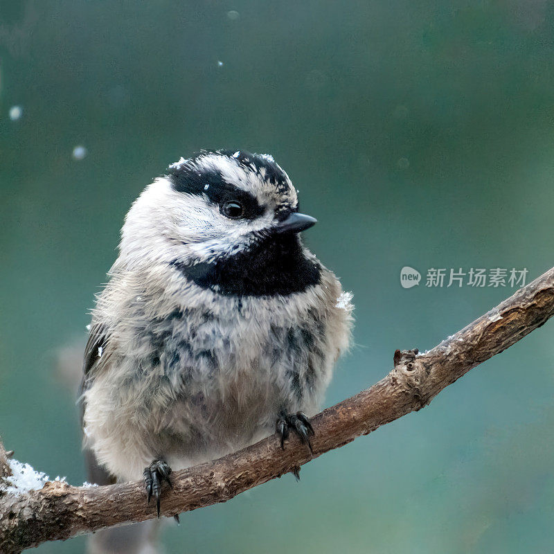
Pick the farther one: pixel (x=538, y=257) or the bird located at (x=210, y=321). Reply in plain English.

Between pixel (x=538, y=257) and the bird located at (x=210, y=321), the greater distance from the camera belongs to pixel (x=538, y=257).

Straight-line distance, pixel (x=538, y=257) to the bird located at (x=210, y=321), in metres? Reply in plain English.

Measured point to point, pixel (x=538, y=257) and the bird located at (x=210, y=321) are 0.091 metres apart.

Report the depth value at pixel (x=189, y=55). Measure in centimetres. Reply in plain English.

Relative to the camera, pixel (x=189, y=55) sits at a depth of 21.7 centimetres.

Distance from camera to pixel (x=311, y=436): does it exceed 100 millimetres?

yes

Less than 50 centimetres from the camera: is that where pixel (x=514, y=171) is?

yes

